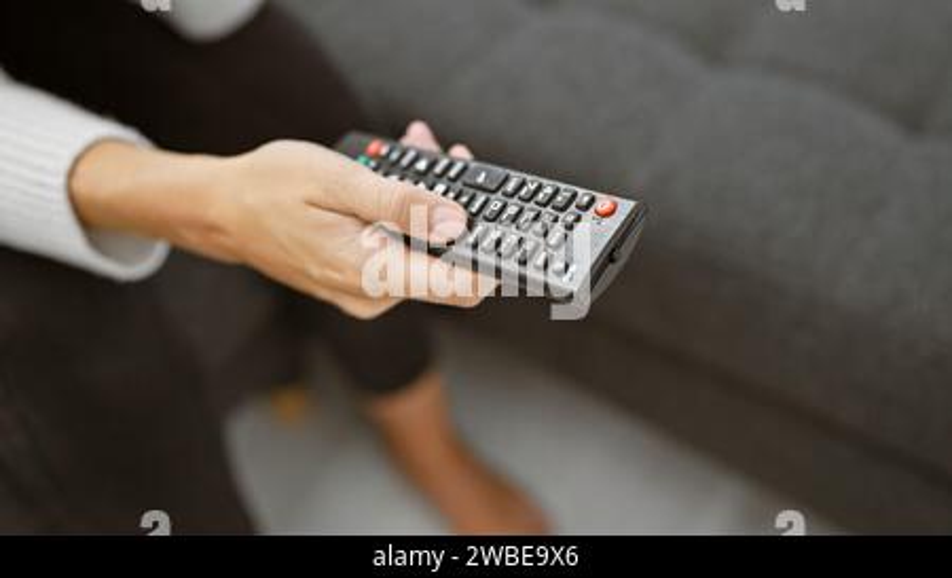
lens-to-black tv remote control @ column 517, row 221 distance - 58.7 cm
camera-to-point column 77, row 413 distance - 70.6 cm
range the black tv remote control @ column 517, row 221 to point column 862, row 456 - 31.0 cm
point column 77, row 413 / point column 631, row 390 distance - 36.8 cm
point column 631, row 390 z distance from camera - 87.7 cm
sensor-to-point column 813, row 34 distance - 74.1 cm
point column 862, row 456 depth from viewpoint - 77.1 cm
